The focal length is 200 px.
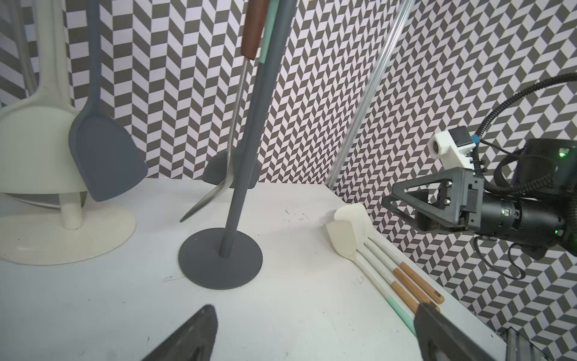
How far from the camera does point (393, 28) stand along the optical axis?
70.2 cm

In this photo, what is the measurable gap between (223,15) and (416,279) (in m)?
0.727

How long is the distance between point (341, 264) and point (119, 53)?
60.1 cm

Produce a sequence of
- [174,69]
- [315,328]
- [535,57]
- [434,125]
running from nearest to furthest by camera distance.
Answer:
[315,328] → [174,69] → [535,57] → [434,125]

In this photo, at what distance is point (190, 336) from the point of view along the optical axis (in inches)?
2.92

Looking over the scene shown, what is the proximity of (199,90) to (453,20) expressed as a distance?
2.433ft

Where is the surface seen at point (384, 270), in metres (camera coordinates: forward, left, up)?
(0.496, -0.196, -0.179)

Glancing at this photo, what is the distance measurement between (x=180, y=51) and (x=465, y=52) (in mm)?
742

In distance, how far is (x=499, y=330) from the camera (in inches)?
20.76

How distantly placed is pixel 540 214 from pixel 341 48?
61.7 cm

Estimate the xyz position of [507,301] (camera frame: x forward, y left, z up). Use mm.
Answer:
(517, -522, -261)

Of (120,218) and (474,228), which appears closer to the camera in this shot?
(474,228)

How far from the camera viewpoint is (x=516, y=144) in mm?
505

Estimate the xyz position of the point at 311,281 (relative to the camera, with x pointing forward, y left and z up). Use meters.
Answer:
(0.406, -0.014, -0.166)

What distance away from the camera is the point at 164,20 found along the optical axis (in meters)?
0.386

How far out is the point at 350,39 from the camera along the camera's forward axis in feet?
2.090

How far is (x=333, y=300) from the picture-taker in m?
0.387

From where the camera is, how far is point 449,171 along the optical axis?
0.256 metres

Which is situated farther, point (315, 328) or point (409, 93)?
point (409, 93)

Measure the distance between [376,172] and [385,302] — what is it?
1.545 ft

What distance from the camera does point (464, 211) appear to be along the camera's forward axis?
24.9cm

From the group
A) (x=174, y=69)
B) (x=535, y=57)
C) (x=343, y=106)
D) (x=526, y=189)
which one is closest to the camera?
(x=526, y=189)

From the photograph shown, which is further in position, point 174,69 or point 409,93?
point 409,93
